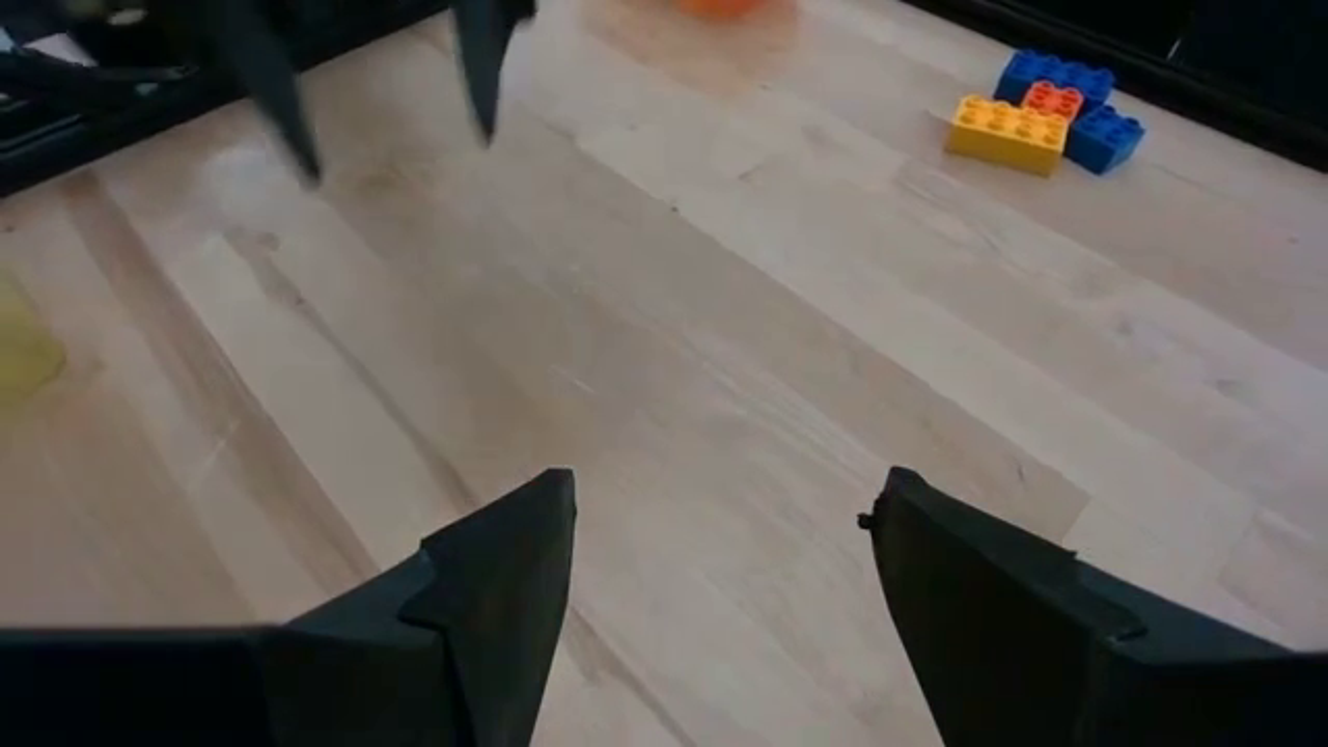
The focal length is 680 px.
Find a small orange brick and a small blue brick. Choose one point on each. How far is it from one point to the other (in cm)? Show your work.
Small orange brick: pixel (1048, 100), depth: about 41.2 cm
Small blue brick: pixel (1104, 137), depth: about 39.4 cm
Difference across the image: about 3.7 cm
Depth difference = 41.2 - 39.4 = 1.8 cm
Distance = sqrt(difference across the image^2 + depth difference^2) = sqrt(3.7^2 + 1.8^2) = 4.1 cm
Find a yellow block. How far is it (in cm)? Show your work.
Position in the image: (1011, 135)
Edges: (954, 121), (1062, 148)
Size in pixels = sqrt((1062 - 954)^2 + (148 - 121)^2) = 111 px
Physical size: about 6.3 cm
Depth = focal length * physical size / size in pixels = 680 * 6.3 / 111 = 38.6 cm
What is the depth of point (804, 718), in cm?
23.8
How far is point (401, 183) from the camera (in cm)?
41.2
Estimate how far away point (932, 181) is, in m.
0.404
